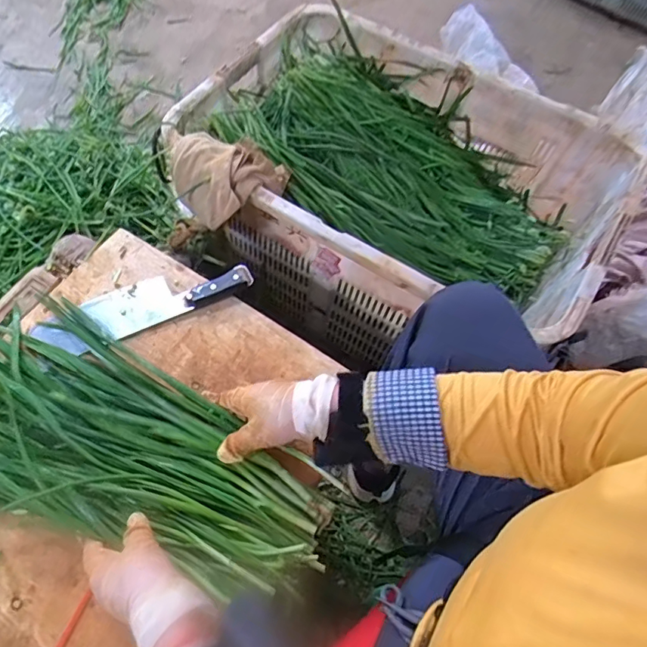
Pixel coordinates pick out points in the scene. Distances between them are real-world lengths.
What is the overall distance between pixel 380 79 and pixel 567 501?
0.93 m

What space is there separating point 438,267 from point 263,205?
35.5 cm

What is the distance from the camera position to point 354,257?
683 millimetres

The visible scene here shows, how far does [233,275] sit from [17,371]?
0.28 metres

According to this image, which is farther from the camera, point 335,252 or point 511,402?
point 335,252

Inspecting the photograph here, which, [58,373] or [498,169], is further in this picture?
[498,169]

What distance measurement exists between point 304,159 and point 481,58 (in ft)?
2.86

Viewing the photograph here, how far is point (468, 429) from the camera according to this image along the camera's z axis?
15.46 inches

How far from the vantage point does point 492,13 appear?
220.4 cm

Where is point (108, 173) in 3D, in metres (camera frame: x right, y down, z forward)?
(-0.391, -0.270, 0.845)

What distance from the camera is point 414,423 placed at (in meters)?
0.41

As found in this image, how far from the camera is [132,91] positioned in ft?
4.38

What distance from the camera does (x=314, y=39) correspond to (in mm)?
948

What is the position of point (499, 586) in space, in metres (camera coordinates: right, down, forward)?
(0.090, 0.137, 0.252)

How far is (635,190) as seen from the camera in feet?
2.76

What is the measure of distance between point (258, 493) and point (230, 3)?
1.61m

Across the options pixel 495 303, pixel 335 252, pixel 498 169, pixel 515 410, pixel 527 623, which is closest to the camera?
pixel 527 623

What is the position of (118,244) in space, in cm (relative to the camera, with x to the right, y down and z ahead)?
(-28.0, -10.7, 62.9)

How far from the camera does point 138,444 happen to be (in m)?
0.47

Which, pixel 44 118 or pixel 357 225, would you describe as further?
pixel 44 118

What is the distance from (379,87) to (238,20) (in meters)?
0.78

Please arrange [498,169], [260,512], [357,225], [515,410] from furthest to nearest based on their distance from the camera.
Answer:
[498,169] > [357,225] > [260,512] > [515,410]

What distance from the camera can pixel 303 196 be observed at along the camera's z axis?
0.82 metres
